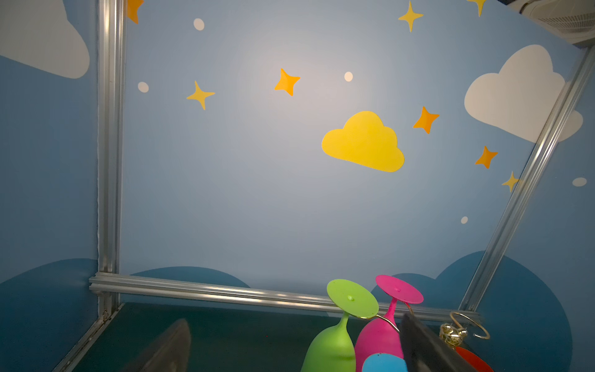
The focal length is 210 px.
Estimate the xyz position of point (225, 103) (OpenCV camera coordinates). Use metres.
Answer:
(-0.155, -0.221, 0.478)

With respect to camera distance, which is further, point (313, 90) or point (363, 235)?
point (363, 235)

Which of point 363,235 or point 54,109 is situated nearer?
point 54,109

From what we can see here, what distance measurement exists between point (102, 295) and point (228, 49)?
0.597 meters

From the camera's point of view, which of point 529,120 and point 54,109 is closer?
point 54,109

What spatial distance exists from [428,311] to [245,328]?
631 millimetres

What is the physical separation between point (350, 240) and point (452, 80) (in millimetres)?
487

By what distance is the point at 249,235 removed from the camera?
0.576 meters

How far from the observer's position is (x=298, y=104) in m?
0.507

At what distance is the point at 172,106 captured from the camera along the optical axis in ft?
1.513

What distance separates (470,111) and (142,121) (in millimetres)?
843

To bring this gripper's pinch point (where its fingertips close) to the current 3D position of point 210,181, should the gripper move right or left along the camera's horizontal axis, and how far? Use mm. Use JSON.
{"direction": "left", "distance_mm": 203}

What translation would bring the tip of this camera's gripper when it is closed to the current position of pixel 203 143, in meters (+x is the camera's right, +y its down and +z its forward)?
(-0.211, -0.189, 0.398)

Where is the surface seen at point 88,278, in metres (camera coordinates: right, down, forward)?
(-0.470, 0.150, 0.481)

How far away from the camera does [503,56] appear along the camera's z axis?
0.560m

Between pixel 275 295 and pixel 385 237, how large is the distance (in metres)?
0.376

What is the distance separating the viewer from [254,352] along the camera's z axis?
1.698 feet

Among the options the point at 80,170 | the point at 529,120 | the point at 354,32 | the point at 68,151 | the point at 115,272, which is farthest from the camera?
the point at 529,120

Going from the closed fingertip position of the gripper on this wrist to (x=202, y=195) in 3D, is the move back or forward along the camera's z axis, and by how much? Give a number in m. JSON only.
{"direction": "forward", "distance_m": 0.430}

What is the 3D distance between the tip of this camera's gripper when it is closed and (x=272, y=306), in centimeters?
54.4

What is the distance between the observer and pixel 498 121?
2.006 ft

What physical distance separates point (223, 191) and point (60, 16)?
384mm

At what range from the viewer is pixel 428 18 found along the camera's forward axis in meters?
0.502

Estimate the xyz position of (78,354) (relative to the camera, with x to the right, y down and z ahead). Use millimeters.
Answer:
(-439, 280, 426)

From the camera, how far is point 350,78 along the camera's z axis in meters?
0.510

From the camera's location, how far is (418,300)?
33.2cm

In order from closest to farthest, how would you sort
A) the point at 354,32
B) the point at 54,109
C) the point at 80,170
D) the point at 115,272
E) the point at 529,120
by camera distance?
the point at 54,109 → the point at 80,170 → the point at 354,32 → the point at 115,272 → the point at 529,120
